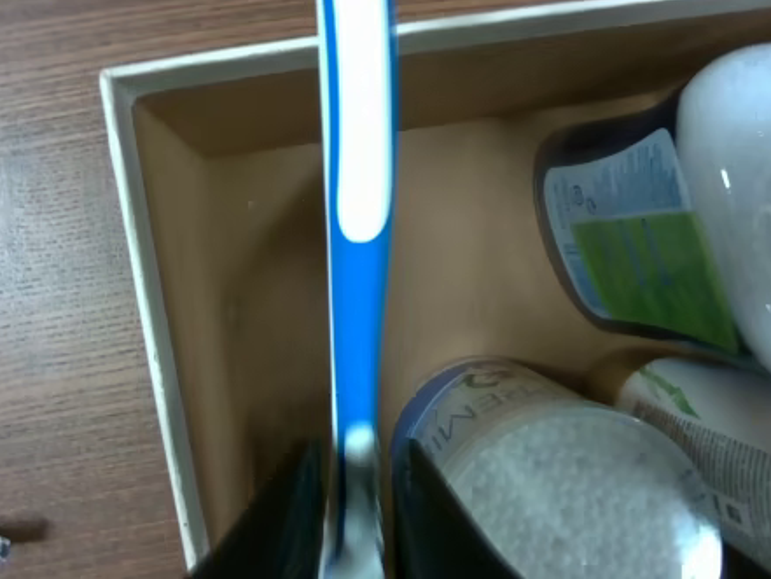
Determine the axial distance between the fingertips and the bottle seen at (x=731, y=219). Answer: 4.5 cm from the fingertips.
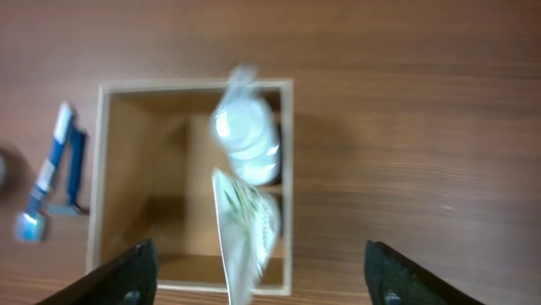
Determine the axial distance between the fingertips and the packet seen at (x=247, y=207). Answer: 7.3 cm from the fingertips.
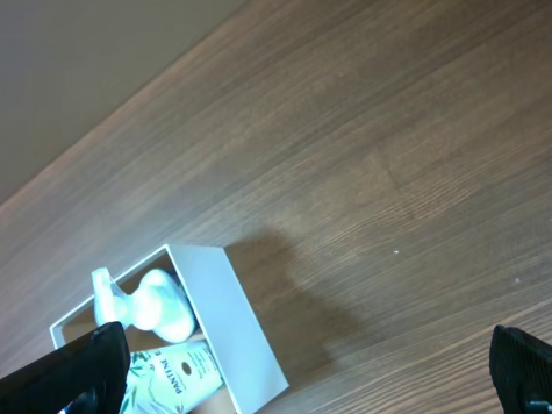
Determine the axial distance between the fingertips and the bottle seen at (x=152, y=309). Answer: 20.5 cm from the fingertips.
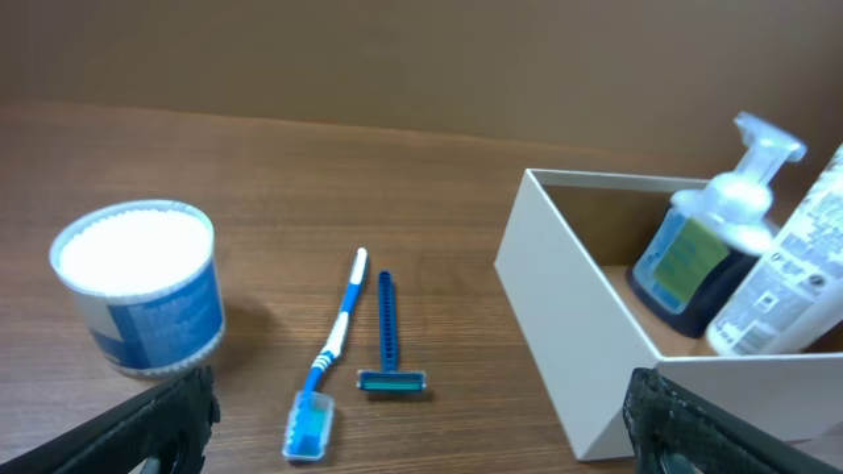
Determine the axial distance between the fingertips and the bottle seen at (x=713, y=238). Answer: 21.7 cm from the fingertips.
